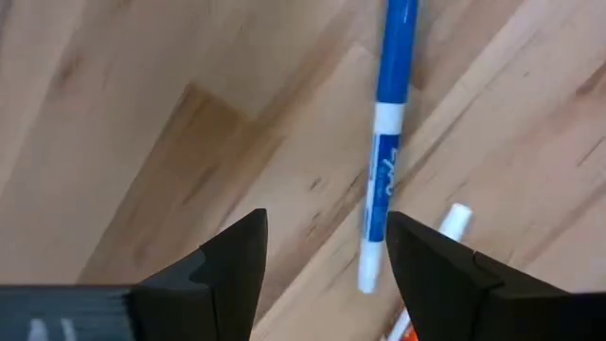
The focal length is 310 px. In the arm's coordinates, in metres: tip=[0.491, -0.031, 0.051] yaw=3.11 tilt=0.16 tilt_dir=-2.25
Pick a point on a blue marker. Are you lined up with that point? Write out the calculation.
Blue marker: pixel (399, 39)
Where the gripper would land: (320, 196)
Gap right in the image: about 0.027 m
Gap up in the image: about 0.066 m
Image right, in the arm's axes = (cos(yaw), sin(yaw)) = (cos(3.11), sin(3.11)) = (-1.000, 0.032)
Image up, in the arm's axes = (-sin(yaw), cos(yaw)) = (-0.032, -1.000)
Move = gap right * image right + gap up * image up = 0.027 * (-1.000, 0.032) + 0.066 * (-0.032, -1.000) = (-0.029, -0.065) m
New position = tip + move = (0.491, -0.031) + (-0.029, -0.065) = (0.462, -0.096) m
Length of the move = sqrt((-0.029)^2 + (-0.065)^2) = 0.071 m
Lined up (within 0.02 m)? 0.071 >= 0.02, so no
